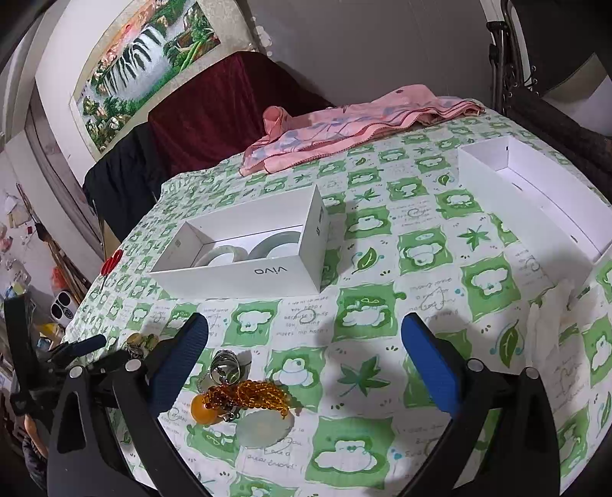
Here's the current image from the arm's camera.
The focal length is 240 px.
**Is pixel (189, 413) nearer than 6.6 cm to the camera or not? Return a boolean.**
False

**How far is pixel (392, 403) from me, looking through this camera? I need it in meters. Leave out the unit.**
0.104

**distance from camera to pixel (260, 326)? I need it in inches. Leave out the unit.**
7.0

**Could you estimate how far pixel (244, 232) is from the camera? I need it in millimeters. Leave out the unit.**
281

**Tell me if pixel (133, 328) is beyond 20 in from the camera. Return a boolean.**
False

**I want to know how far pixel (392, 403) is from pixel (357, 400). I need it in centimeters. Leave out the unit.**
2.1

